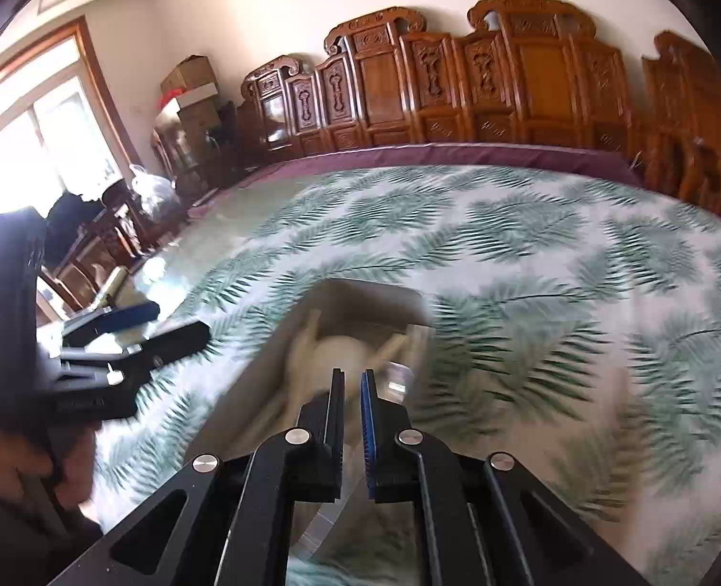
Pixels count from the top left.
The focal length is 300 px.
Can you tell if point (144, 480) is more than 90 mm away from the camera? Yes
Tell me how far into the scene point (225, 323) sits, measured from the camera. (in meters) I'd estimate 0.355 m.
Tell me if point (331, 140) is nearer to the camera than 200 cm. Yes
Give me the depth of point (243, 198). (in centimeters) About 78.9 cm from the camera.
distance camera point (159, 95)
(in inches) Close to 55.5 in.
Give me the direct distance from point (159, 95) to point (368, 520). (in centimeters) Straight line: 252.2 cm.
